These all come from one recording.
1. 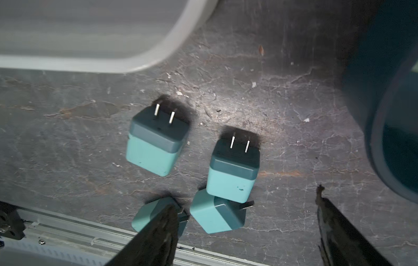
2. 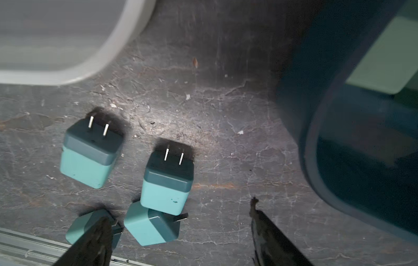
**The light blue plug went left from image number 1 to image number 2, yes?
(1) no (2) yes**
2

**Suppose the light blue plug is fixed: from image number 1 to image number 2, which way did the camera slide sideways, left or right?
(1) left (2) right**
2

